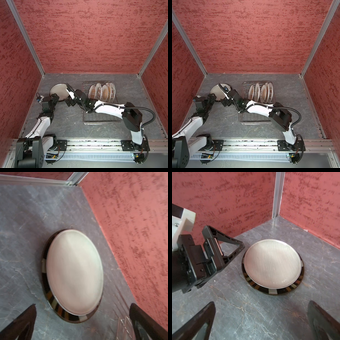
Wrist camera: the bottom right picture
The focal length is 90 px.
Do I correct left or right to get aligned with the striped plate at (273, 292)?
Right.
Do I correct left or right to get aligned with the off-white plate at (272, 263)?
Right.
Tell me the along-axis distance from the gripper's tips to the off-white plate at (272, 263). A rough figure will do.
24 centimeters.
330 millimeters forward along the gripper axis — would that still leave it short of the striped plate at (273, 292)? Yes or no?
No.
